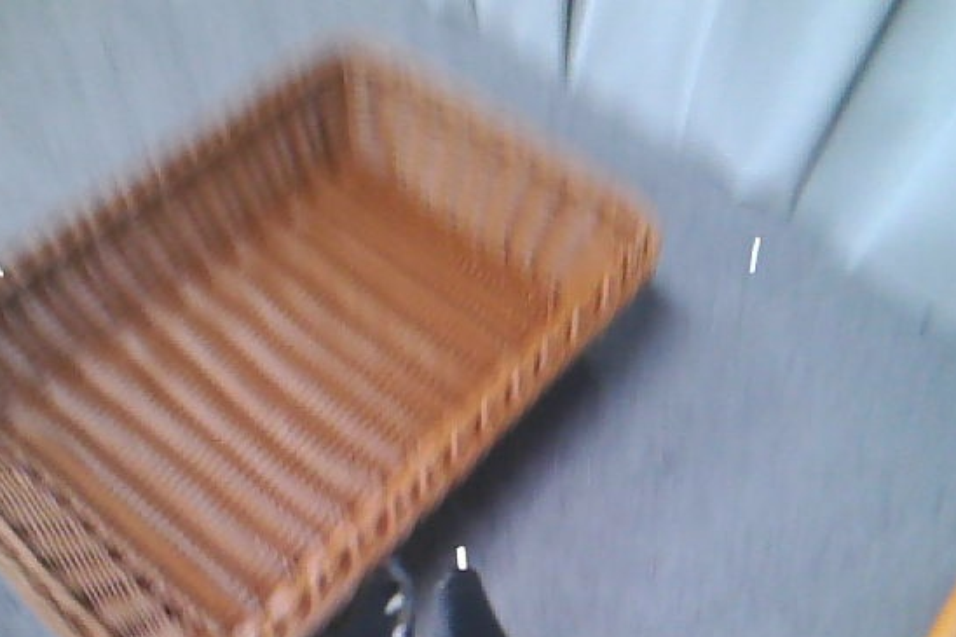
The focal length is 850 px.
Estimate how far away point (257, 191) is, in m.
0.510
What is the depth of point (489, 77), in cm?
62.0
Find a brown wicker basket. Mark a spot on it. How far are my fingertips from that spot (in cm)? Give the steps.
Where the fingertips would meet: pixel (418, 632), depth ≈ 11.7 cm
Brown wicker basket: pixel (206, 397), depth ≈ 45.2 cm
Ahead = object depth - fingertip depth = 45.2 - 11.7 = 33.5 cm
Right of the fingertips ≈ -11.0 cm
Down from the fingertips ≈ -3.4 cm
Total distance = √(ahead² + right² + down²) = √(33.5² + (-11.0)² + (-3.4)²) = 35.4 cm
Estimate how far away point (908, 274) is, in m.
0.492
